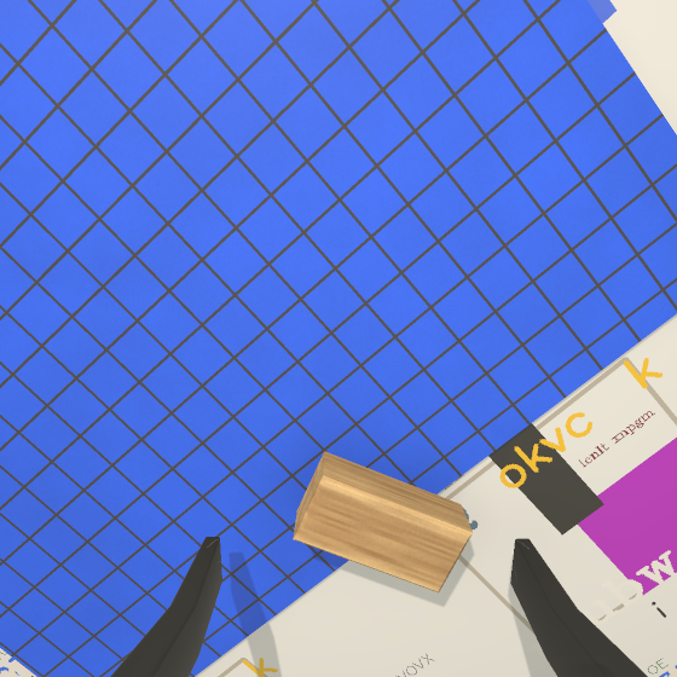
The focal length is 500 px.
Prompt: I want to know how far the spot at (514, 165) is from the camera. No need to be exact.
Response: 137 mm

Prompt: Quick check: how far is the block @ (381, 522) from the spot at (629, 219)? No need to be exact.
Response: 111 mm

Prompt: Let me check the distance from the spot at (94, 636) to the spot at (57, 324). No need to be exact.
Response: 112 mm

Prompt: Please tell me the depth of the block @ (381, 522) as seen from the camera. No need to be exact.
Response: 145 mm

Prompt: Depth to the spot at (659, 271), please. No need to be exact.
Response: 144 mm

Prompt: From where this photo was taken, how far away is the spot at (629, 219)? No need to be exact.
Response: 140 mm

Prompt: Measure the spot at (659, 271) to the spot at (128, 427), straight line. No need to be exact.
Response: 165 mm

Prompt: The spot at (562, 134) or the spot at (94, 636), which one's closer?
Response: The spot at (562, 134)

